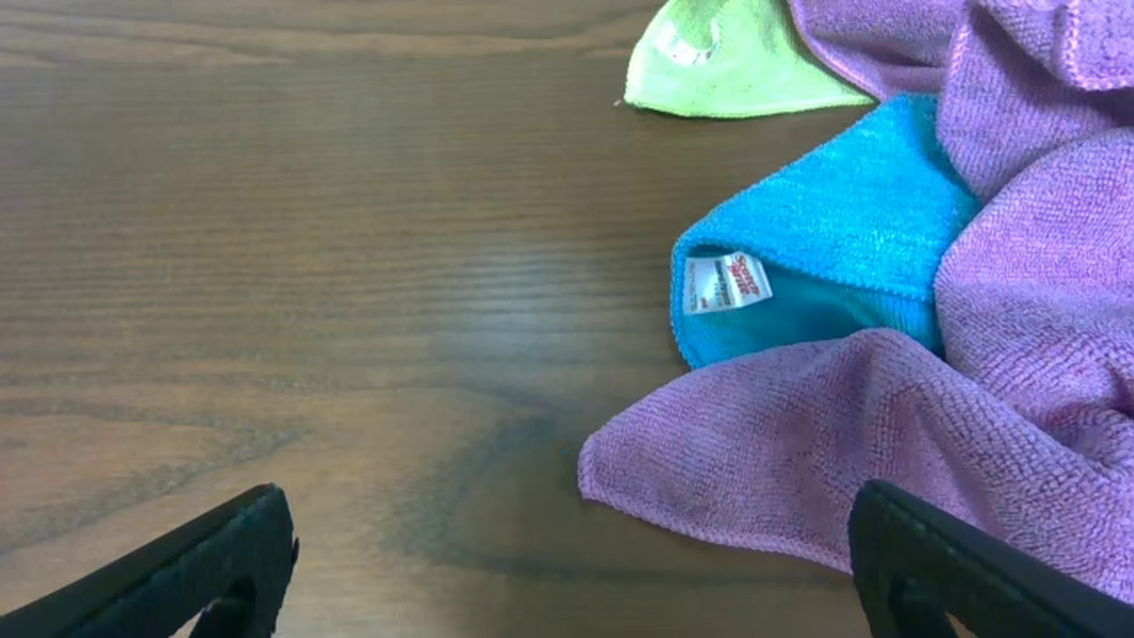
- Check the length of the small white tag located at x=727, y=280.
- 2.7 centimeters
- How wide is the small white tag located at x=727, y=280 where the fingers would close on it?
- 1.9 centimeters
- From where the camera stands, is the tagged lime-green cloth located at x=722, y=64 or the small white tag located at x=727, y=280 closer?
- the small white tag
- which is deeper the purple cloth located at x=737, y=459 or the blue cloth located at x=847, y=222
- the blue cloth
